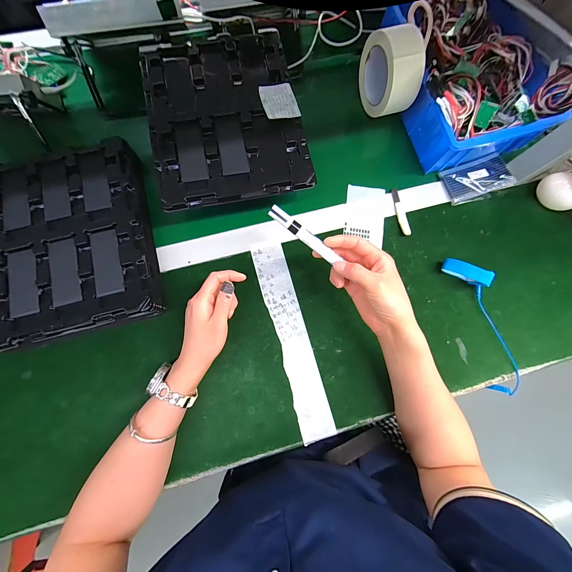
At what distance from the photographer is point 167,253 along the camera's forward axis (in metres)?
0.421

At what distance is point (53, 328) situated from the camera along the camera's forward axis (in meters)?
0.349

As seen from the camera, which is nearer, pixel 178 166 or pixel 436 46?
pixel 178 166

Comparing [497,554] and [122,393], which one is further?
[122,393]

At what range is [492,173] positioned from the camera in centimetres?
45.3

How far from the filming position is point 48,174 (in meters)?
0.396

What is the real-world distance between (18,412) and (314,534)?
0.426m

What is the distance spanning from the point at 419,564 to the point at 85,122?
2.323ft

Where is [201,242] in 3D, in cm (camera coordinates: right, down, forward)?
(-13.6, -7.1, 43.0)

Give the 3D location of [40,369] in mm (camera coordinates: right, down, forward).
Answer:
(-352, 120, 381)

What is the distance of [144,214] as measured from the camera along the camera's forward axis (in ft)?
1.315

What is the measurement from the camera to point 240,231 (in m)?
0.432

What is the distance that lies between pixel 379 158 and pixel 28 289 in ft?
2.040

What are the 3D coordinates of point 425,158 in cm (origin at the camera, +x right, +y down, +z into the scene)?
(23.6, -21.6, 45.1)

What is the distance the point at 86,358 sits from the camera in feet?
1.272

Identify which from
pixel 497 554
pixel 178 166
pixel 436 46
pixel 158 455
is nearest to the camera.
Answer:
pixel 497 554

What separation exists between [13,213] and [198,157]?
0.283 m

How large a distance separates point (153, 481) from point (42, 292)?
0.290m

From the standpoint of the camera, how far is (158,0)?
38.0 cm

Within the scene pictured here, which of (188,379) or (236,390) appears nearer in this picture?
(188,379)

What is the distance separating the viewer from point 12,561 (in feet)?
1.705

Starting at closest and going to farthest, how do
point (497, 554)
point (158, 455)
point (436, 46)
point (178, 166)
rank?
point (497, 554), point (158, 455), point (178, 166), point (436, 46)

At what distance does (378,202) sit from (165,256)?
36.2cm
